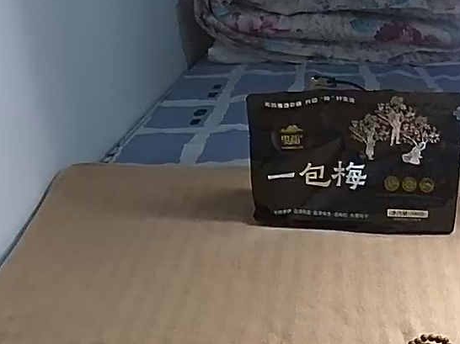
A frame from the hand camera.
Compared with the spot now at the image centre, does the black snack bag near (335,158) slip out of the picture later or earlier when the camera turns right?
Later
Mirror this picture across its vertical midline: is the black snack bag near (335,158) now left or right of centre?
Left
